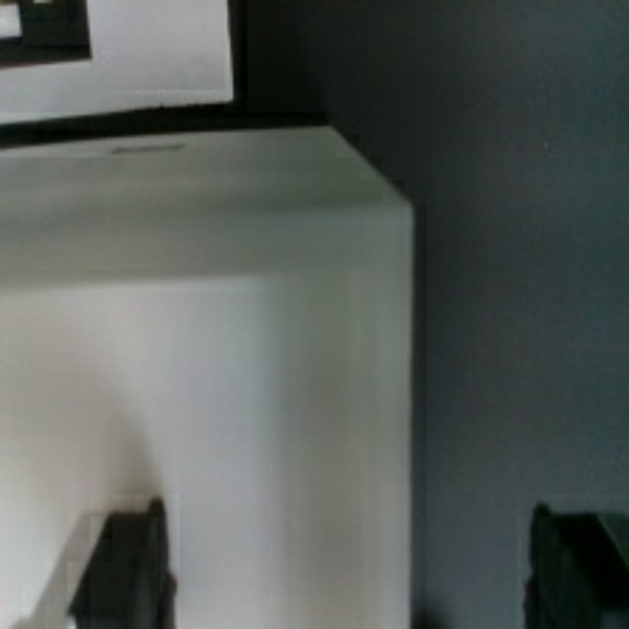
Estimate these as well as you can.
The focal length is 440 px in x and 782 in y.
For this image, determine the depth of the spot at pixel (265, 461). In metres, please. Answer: About 0.102 metres.
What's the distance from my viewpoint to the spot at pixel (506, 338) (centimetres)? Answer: About 18.9 centimetres.
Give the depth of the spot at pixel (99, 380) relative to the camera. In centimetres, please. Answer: About 9.7 centimetres.
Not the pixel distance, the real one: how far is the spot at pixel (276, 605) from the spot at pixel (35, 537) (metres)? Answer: About 0.056 metres.
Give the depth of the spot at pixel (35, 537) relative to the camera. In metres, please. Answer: About 0.102 metres.
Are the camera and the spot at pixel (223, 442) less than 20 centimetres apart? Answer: Yes.
